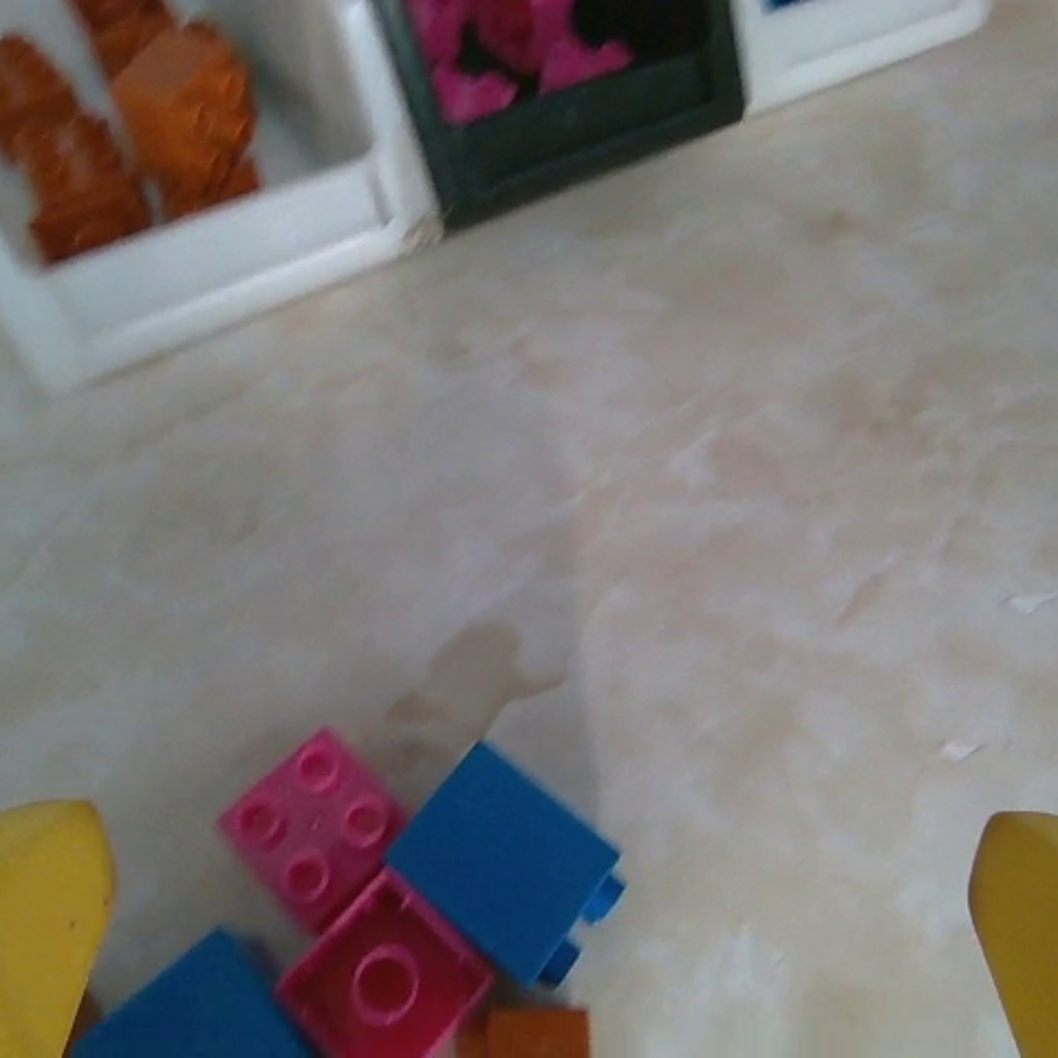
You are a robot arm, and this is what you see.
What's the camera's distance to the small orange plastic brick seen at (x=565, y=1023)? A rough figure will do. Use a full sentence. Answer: The small orange plastic brick seen at (x=565, y=1023) lies at roughly 16 cm from the camera.
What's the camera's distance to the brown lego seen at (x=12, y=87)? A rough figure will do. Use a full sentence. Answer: The brown lego seen at (x=12, y=87) lies at roughly 29 cm from the camera.
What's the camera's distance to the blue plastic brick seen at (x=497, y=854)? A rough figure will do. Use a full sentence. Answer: The blue plastic brick seen at (x=497, y=854) lies at roughly 18 cm from the camera.
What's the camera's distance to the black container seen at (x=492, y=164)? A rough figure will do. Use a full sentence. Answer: The black container seen at (x=492, y=164) lies at roughly 26 cm from the camera.
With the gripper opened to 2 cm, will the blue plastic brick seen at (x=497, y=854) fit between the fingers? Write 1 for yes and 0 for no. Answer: 0
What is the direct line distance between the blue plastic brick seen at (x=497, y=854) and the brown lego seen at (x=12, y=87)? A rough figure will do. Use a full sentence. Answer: The Euclidean distance from the blue plastic brick seen at (x=497, y=854) to the brown lego seen at (x=12, y=87) measures 29 cm.
